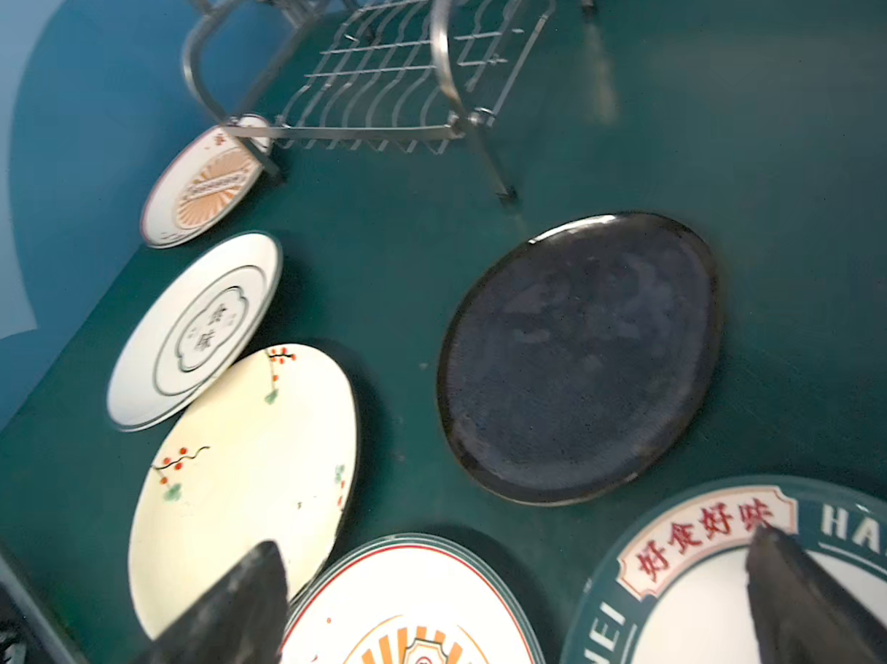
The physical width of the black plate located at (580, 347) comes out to 17.9 centimeters.
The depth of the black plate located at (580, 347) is 31.2 centimeters.
